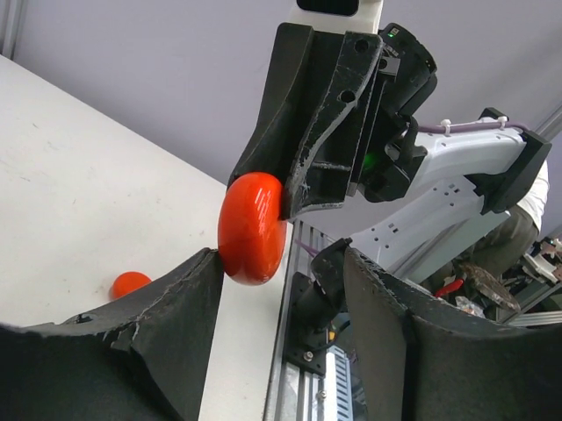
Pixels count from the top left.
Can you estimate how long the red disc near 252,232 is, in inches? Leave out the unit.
1.8
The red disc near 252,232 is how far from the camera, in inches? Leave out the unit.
5.2
